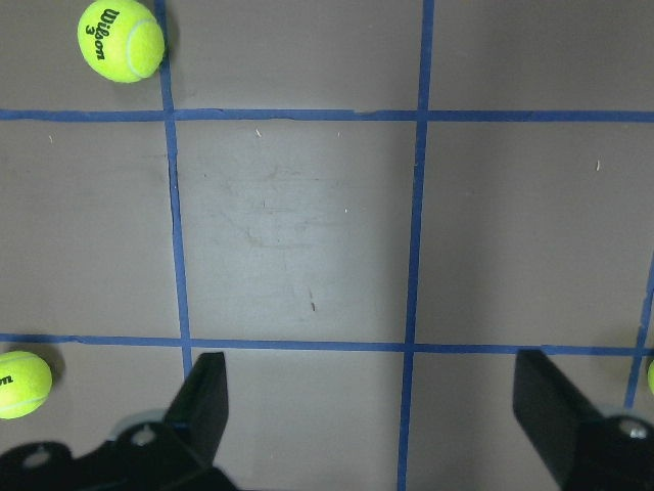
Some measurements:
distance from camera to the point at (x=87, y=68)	0.443 m
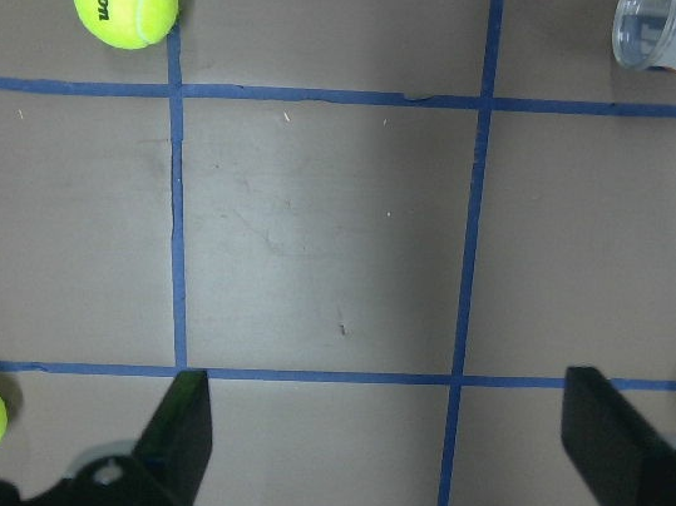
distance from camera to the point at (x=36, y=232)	0.474 m
